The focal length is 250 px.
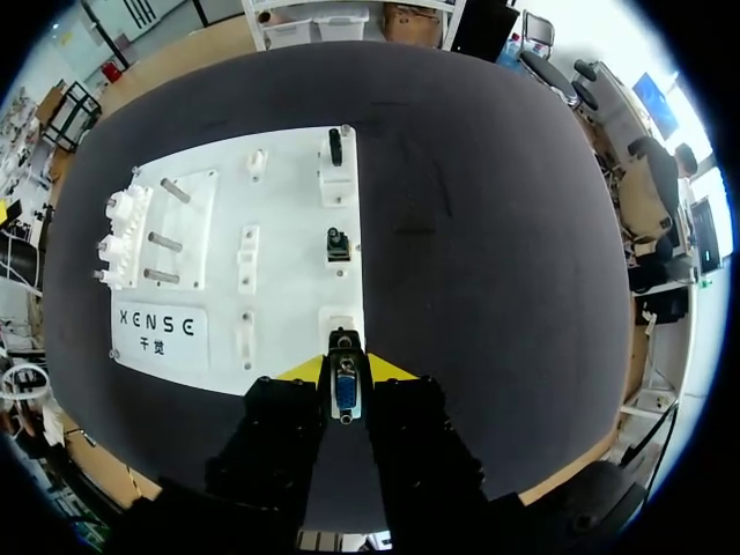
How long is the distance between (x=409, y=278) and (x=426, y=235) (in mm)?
41

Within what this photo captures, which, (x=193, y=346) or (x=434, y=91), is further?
(x=434, y=91)

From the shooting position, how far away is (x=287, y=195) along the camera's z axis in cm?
20.3

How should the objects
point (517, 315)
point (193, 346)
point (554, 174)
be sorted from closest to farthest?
1. point (193, 346)
2. point (517, 315)
3. point (554, 174)

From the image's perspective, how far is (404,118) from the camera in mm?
230

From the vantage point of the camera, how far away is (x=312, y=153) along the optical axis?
0.690ft

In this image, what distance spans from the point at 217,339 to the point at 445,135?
0.304 meters

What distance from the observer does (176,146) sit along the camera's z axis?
0.221 meters

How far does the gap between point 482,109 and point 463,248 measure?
0.207m

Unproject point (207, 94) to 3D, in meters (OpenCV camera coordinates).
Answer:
(-0.217, -0.257, 0.237)

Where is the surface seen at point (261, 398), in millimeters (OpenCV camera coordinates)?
(-34, 46, 75)

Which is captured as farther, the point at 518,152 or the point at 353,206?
the point at 518,152

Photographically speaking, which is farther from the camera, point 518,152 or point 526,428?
point 518,152

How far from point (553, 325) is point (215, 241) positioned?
35.1 centimetres

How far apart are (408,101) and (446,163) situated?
0.098 m

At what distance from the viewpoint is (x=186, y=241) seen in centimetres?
18.8

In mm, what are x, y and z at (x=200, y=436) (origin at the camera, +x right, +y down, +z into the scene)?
(-159, 170, 168)

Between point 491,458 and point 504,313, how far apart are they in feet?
0.538

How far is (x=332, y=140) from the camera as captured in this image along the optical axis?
0.160 meters

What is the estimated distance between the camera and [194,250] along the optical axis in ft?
0.615

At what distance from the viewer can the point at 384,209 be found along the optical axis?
0.692ft

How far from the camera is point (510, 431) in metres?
0.179

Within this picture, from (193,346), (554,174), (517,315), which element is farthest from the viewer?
(554,174)
